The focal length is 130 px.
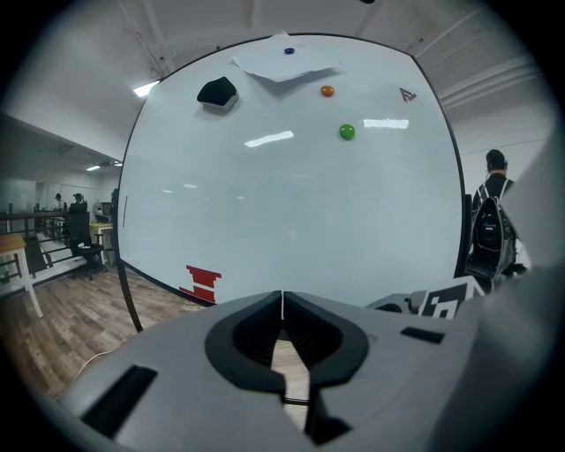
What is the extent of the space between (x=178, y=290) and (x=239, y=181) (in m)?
0.348

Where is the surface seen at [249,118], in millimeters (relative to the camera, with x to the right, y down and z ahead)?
(-74, -241, 248)

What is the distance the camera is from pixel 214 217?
26.9 cm

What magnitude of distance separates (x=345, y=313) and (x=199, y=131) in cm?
43.7

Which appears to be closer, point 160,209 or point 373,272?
point 373,272

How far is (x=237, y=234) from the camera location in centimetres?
26.2

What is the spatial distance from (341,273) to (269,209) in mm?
181

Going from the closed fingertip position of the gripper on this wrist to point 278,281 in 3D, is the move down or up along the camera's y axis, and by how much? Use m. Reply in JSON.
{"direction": "down", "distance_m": 0.056}

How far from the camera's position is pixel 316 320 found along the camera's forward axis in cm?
6.7

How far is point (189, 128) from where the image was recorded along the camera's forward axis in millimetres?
276

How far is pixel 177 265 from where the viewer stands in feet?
0.976

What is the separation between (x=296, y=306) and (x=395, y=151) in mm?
325

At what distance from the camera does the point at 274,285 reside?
0.254m

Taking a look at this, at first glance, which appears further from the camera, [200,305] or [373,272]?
[200,305]

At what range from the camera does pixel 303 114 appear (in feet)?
0.751

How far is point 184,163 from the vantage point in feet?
0.920

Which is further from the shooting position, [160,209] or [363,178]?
[160,209]

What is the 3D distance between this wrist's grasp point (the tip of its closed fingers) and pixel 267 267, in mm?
152

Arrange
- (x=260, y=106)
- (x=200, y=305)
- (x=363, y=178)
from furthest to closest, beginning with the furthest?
(x=200, y=305), (x=260, y=106), (x=363, y=178)

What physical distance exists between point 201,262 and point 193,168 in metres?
0.229

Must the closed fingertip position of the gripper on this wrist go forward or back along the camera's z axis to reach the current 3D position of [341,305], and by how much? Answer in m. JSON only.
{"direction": "back", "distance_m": 0.033}

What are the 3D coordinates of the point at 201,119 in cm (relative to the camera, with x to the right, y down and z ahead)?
(-21.6, -28.6, 26.9)

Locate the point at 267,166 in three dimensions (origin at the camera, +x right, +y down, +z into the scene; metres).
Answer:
(-0.028, -0.116, 0.245)

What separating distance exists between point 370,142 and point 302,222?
21.3cm

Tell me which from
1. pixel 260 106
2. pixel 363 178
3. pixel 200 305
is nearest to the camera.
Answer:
pixel 363 178

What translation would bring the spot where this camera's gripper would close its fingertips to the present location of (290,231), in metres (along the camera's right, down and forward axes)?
(0.006, -0.043, 0.134)

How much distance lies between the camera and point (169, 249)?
30.0 centimetres
